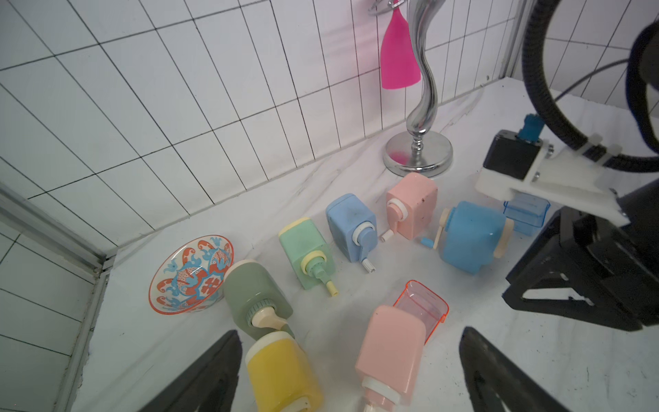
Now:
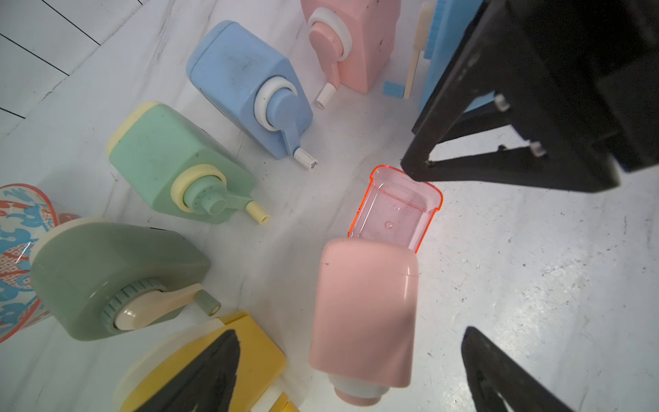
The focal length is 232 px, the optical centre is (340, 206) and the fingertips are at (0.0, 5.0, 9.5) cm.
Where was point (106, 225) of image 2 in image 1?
[261, 266]
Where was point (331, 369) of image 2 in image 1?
[370, 373]
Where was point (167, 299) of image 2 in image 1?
[274, 318]
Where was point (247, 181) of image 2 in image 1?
[331, 268]
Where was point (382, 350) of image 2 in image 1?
[400, 371]
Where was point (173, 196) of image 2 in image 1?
[302, 262]
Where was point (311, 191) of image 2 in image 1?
[366, 287]
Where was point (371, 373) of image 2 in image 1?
[393, 383]
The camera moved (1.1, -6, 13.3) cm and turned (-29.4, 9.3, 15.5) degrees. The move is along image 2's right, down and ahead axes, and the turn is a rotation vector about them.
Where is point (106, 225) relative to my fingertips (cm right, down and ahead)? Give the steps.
Match in image 1: (261, 266)
Lens distortion: small
Without the rotation = (261, 266) rotated by (29.4, -9.3, -15.5) degrees = (222, 171)
Parallax in x = 222 - 106 = 116 px
Pixels from centre = 222 - 340 = -118 px
Depth = (focal length × move right - pixels from centre × move ahead) / parallax = (232 × 1.1 - (-118) × 13.3) / 116 = (255.2 - (-1569.4)) / 116 = 1824.6 / 116 = 15.7 cm
Right of the camera ≈ -16.0 cm
Down from the camera ≈ 1.1 cm
From the fingertips = (right, down, depth) - fingertips = (-16.0, 1.1, 15.7) - (0.0, 5.0, 9.5) = (-16.0, -3.9, 6.2) cm
Between the fingers? no
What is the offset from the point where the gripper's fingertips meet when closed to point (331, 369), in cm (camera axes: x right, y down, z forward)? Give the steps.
Match in image 1: (370, 373)
Lens distortion: small
Without the rotation = (370, 373) rotated by (29.4, -9.3, -15.5) degrees = (351, 225)
Parallax in y = 225 - 369 = -144 px
Pixels from centre = 225 - 206 = 19 px
Depth = (focal length × move down - pixels from centre × move ahead) / parallax = (232 × (-6) - 19 × 13.3) / (-144) = (-1392 - 252.7) / (-144) = -1644.7 / (-144) = 11.4 cm
Right of the camera ≈ -0.5 cm
Down from the camera ≈ 7.5 cm
From the fingertips = (right, down, depth) - fingertips = (-0.5, 7.5, 11.4) - (0.0, 5.0, 9.5) = (-0.5, 2.5, 1.9) cm
Between the fingers? no
